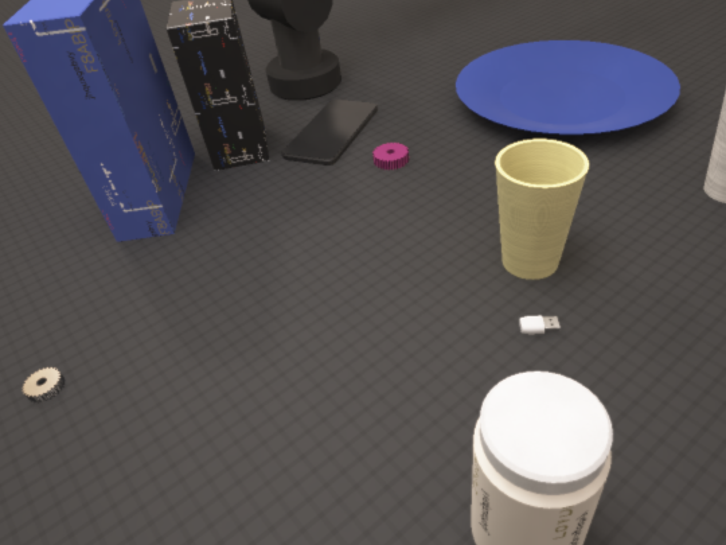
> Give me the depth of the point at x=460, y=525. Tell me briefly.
Depth: 33.6 centimetres.
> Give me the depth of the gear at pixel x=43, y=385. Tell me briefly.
Depth: 44.9 centimetres.
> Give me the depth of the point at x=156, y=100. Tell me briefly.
Depth: 60.3 centimetres.
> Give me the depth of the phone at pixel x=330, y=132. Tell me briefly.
Depth: 70.5 centimetres.
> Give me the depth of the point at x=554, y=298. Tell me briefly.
Depth: 46.6 centimetres.
